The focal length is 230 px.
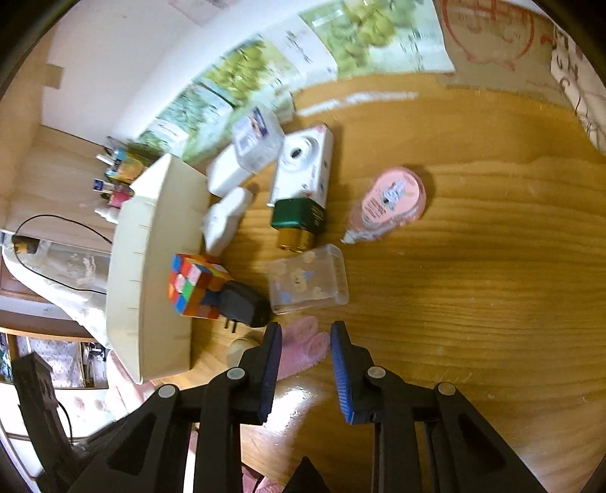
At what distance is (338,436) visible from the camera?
0.169 metres

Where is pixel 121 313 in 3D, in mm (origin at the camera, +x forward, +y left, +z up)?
(365, 384, -94)

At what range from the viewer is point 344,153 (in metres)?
0.210

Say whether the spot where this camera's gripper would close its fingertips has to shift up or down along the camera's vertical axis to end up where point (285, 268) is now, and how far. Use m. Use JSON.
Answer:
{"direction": "up", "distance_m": 0.036}

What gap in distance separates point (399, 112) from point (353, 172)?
86 millimetres

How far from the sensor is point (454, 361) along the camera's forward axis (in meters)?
0.136

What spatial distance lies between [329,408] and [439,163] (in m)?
0.232

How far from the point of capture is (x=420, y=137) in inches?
6.76

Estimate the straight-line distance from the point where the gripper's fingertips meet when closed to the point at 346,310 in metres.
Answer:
0.065

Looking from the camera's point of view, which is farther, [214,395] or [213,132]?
[213,132]

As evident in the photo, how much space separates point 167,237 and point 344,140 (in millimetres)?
235

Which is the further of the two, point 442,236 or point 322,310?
point 322,310

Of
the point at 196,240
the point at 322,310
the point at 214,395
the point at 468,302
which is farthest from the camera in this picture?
the point at 196,240

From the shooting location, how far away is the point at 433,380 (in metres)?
0.142

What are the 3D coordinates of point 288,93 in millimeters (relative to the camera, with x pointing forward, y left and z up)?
(271, 26, 253)

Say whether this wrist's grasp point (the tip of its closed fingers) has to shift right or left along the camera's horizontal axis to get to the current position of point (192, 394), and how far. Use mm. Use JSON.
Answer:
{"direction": "left", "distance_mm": 42}

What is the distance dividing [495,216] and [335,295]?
0.464 feet

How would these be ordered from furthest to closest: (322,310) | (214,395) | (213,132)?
(213,132) → (322,310) → (214,395)

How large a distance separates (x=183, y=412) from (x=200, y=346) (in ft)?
0.818

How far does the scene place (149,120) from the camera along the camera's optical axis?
0.349 metres

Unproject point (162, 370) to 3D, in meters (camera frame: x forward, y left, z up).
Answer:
(0.241, 0.188, -0.134)

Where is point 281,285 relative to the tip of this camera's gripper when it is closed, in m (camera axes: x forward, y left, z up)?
(0.059, 0.021, 0.022)

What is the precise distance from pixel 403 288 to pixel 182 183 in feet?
0.937

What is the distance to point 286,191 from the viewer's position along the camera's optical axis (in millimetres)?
213

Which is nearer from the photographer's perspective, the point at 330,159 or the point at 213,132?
the point at 330,159

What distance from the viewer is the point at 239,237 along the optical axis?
0.265m

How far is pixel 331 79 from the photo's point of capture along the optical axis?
236 millimetres
